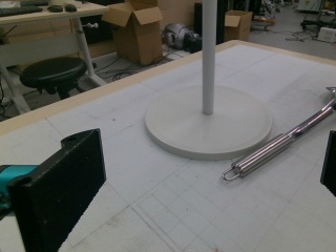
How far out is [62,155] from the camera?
7.1 centimetres

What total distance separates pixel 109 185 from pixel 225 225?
0.466ft

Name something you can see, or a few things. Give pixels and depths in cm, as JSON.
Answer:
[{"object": "ladle", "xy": [292, 135], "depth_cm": 31.5}]

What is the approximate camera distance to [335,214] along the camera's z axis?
0.220m

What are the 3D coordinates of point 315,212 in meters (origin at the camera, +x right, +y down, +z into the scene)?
(0.155, 0.091, 0.224)

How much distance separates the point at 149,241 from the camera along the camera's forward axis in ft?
0.722

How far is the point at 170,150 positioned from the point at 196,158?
3.9 cm

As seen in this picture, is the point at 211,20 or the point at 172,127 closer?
the point at 211,20

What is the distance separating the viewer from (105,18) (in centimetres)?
226.9

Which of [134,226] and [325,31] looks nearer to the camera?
[134,226]

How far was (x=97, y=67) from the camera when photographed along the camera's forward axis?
2361 millimetres

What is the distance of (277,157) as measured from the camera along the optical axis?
0.294 metres

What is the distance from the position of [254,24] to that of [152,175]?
3.802 meters

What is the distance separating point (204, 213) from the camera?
0.238 metres

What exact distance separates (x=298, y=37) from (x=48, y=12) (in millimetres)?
2894

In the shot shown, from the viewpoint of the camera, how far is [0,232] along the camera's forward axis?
245mm

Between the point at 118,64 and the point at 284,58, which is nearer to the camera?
the point at 284,58

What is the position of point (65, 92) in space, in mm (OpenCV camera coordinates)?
(-529, -178, 1242)
